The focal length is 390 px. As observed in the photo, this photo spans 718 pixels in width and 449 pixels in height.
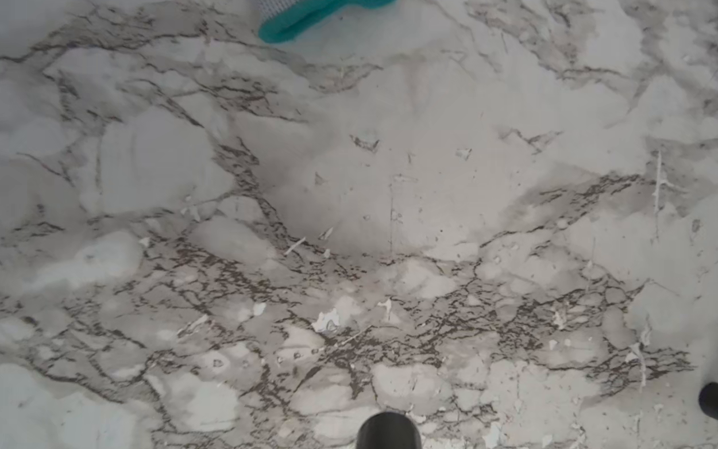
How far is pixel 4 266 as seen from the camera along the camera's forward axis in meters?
0.16

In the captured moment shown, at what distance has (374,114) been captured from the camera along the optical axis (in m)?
0.18

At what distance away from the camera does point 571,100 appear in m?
0.20

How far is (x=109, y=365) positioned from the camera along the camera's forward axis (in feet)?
0.53

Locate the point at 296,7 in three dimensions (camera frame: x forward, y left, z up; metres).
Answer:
(0.163, 0.024, 0.079)

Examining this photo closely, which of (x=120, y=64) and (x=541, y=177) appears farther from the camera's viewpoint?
(x=541, y=177)

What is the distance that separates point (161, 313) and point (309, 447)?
0.281 feet

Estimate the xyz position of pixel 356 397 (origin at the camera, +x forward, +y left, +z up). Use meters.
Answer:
(0.175, 0.000, -0.076)

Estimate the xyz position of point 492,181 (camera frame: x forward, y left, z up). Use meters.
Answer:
(0.190, -0.067, 0.019)

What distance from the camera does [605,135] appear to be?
200 millimetres

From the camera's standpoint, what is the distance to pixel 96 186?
0.17 m

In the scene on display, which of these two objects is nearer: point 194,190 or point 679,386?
point 194,190

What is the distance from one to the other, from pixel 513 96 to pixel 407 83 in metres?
0.05

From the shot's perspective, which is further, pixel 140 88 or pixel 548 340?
pixel 548 340

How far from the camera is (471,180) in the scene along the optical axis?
0.19 m

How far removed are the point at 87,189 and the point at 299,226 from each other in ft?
0.28

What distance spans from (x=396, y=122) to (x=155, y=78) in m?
0.10

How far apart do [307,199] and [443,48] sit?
0.308 ft

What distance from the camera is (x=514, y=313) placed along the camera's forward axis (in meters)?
0.19

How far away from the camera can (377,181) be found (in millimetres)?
182

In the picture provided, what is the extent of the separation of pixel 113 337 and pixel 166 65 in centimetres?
10.8
